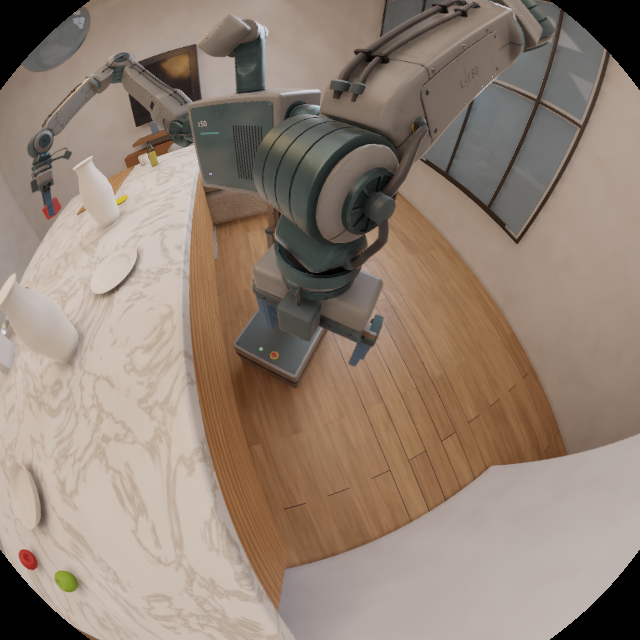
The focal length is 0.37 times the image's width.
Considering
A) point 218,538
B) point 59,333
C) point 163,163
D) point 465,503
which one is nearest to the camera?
point 218,538

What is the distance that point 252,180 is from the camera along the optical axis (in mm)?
499

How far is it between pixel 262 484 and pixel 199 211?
1977 mm

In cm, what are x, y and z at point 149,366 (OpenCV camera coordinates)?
(-48.3, 13.2, 54.3)

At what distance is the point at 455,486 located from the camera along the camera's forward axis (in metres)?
1.162

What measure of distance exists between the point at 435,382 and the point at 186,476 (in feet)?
5.405

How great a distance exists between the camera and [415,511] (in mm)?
1087

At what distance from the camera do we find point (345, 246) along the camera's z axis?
145 millimetres

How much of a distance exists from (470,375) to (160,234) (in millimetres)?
2220

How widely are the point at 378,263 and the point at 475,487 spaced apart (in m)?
2.031

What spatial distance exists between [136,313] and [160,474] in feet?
1.672

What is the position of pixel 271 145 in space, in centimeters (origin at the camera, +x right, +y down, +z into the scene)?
(-2.6, -9.4, 10.2)

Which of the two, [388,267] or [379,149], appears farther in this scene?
[388,267]

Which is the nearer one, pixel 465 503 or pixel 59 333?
pixel 59 333

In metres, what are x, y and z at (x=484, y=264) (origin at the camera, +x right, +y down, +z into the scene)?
(1.744, -0.588, 2.052)

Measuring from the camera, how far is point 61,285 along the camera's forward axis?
666mm

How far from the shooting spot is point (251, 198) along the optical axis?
219.7cm

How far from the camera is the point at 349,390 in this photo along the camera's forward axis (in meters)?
1.517

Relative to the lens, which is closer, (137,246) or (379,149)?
(379,149)

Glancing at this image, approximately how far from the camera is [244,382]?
1494mm

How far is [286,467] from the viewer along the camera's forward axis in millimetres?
1231

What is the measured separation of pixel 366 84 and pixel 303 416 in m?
1.523

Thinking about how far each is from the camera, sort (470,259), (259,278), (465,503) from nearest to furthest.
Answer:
(259,278) < (465,503) < (470,259)
